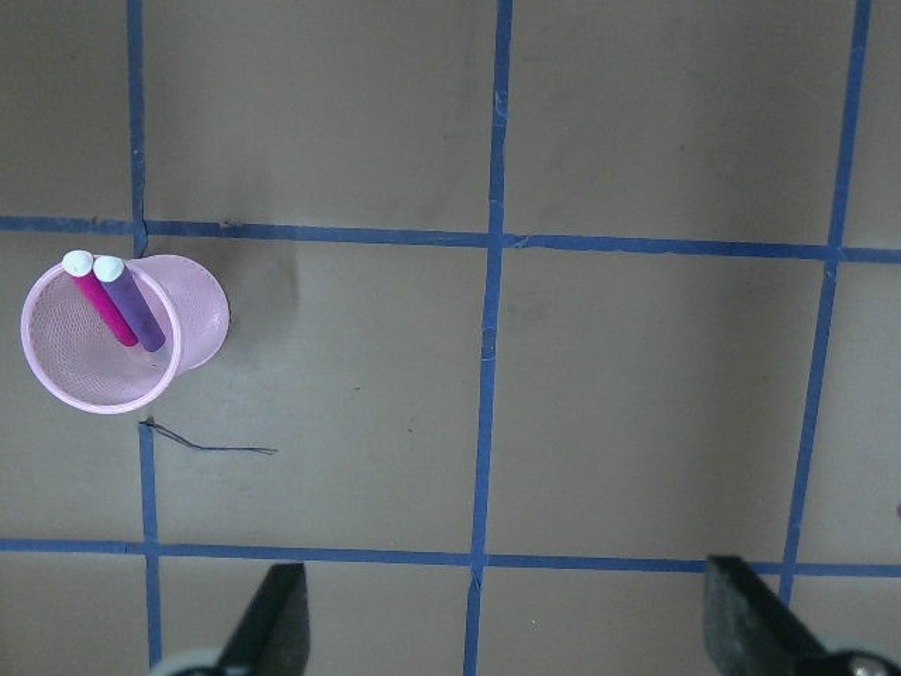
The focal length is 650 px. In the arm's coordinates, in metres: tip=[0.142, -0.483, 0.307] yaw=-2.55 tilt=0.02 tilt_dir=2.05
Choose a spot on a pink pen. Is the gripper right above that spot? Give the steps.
Pink pen: at (76, 261)
Spot straight below the gripper: (472, 370)
Gap right in the picture ~ -0.210 m
Gap up in the picture ~ 0.081 m
Picture right, in the arm's axes = (cos(yaw), sin(yaw)) = (cos(-2.55), sin(-2.55)) = (-0.830, -0.558)
Picture up, in the arm's axes = (-sin(yaw), cos(yaw)) = (0.558, -0.830)
Move = gap right * picture right + gap up * picture up = -0.210 * (-0.830, -0.558) + 0.081 * (0.558, -0.830) = (0.219, 0.050) m
New position = tip + move = (0.142, -0.483) + (0.219, 0.050) = (0.361, -0.433) m
Distance to move = sqrt(0.219**2 + 0.050**2) = 0.225 m
Lined up (within 0.02 m)? 0.225 >= 0.02, so no
